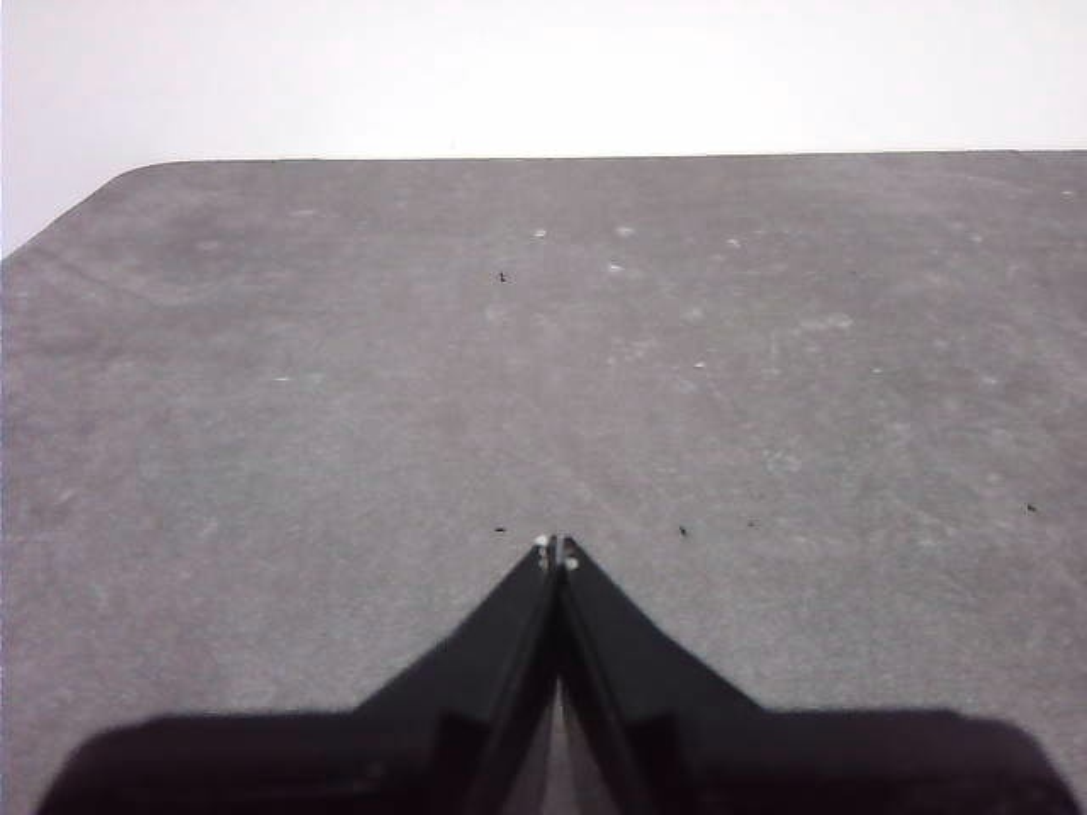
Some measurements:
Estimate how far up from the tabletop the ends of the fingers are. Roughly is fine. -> about 12 cm
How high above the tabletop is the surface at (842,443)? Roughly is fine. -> about 0 cm
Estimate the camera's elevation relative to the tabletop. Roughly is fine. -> about 21 cm
